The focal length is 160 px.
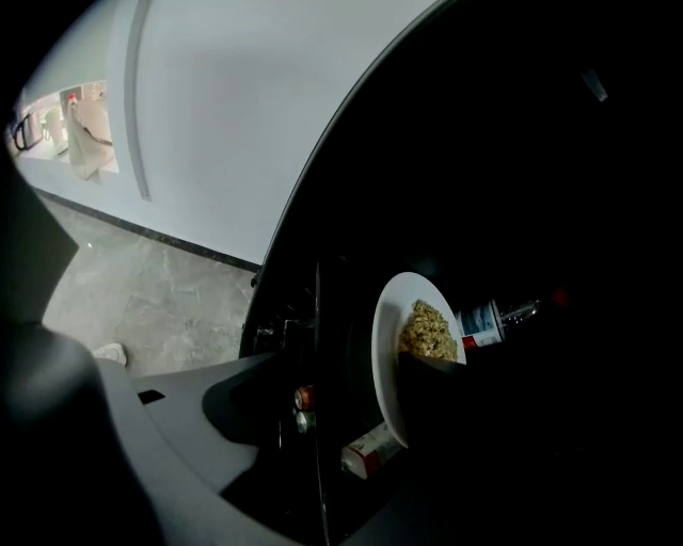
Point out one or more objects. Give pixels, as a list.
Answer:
- small carton (368, 451)
- plate (388, 340)

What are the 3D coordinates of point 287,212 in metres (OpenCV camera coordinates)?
(-0.032, -0.035, 0.087)

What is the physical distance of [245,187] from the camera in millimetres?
392

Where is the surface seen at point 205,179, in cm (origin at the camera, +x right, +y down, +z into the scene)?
(-40.6, -27.8, 35.2)

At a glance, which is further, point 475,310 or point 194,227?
point 194,227

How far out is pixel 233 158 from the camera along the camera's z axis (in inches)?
12.42

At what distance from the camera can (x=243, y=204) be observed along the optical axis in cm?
44.2

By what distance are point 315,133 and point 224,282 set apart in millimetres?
725

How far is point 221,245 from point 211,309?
0.29m

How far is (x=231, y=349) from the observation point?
56.1cm

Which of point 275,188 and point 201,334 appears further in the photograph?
point 201,334

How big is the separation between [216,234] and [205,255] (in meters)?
0.20

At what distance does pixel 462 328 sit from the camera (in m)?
0.20

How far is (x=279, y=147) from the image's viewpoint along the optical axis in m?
0.31

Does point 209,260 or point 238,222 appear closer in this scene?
point 238,222

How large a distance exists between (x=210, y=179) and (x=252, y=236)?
0.25m

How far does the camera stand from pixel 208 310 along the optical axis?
0.58m

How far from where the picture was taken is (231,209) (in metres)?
0.45
